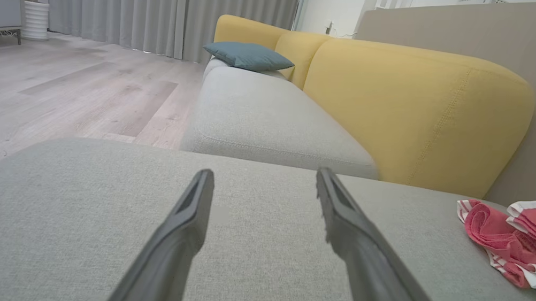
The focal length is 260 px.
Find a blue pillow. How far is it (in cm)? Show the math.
Pixel: (245, 55)
Endpoints: (203, 47), (294, 65)
Apparent size = sqrt((294 - 203)^2 + (65 - 47)^2) = 93 px
Real size ≈ 65.6 cm
Depth = focal length * real size / apparent size = 260 * 65.6 / 93 = 183.4 cm
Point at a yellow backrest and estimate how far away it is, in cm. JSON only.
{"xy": [433, 108], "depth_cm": 67.0}
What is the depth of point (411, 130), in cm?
72.3
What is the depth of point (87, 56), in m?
2.47
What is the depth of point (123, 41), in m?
3.42
